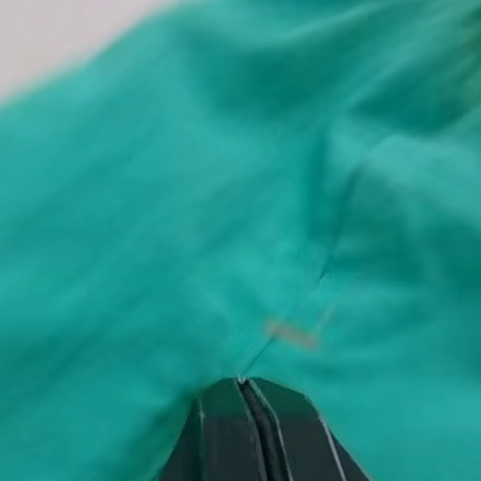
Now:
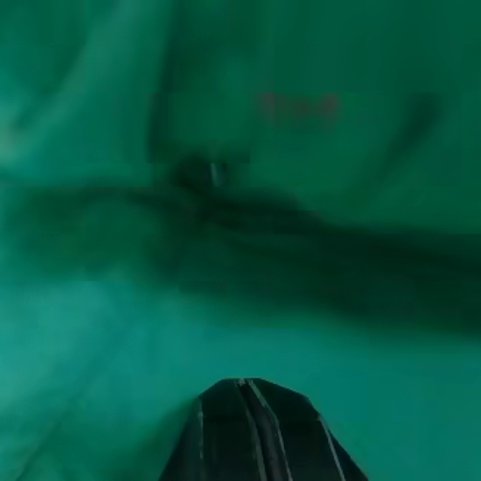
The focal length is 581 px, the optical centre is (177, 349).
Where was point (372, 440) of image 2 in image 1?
out of view
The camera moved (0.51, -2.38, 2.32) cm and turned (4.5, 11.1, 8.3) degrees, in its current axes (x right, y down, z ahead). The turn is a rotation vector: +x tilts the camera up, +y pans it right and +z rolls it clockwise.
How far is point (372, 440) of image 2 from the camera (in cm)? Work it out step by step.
Match in image 1: out of view, so can't triangulate
Depth ≈ 9.4 cm
